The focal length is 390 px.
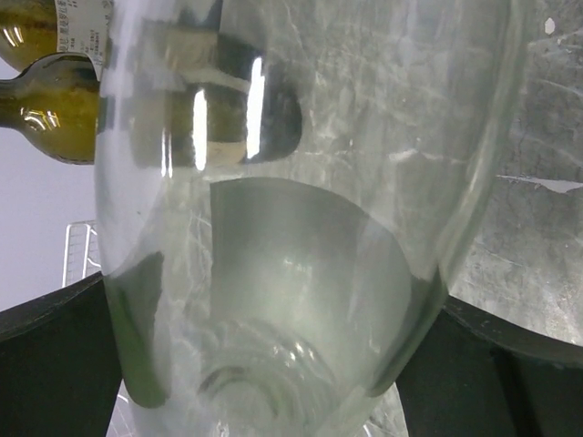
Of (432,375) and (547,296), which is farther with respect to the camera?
(547,296)

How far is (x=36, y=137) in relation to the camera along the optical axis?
24.2cm

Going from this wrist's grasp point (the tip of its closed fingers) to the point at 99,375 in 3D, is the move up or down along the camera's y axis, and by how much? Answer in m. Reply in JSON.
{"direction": "down", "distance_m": 0.025}

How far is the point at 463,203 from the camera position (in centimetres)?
19.0

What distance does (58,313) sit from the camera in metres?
0.084

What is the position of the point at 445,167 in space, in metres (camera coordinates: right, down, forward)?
(0.072, -0.024, 0.186)

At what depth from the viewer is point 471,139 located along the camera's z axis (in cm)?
18.4

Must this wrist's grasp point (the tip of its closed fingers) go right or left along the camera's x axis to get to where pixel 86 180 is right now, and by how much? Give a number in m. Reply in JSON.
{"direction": "left", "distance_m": 0.307}

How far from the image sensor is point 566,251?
0.225m

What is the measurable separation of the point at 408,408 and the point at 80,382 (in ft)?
0.307

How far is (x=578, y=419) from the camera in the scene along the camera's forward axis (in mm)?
62

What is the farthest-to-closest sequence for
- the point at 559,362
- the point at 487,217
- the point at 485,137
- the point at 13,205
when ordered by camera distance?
the point at 13,205, the point at 487,217, the point at 485,137, the point at 559,362

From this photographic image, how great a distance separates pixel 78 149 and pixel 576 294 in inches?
12.34

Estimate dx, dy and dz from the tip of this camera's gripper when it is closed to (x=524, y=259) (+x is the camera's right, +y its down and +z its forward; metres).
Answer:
(0.152, 0.006, 0.092)

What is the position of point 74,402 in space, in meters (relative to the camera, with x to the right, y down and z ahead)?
(-0.051, 0.043, 0.089)

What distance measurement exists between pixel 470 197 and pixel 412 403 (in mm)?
109

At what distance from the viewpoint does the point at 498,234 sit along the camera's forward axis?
0.821 ft

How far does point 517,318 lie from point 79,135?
11.78 inches

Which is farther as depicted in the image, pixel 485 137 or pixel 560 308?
pixel 560 308

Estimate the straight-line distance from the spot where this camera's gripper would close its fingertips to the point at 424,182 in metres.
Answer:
0.090

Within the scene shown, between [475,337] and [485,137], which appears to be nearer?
[475,337]

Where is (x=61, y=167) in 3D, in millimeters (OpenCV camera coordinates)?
(-342, -75, 570)

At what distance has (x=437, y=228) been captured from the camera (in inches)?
7.56

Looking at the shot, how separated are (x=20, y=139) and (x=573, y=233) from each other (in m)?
0.625

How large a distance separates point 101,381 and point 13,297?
578 millimetres

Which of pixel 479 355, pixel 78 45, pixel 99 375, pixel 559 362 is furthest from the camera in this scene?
pixel 78 45

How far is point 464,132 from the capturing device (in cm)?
18.3
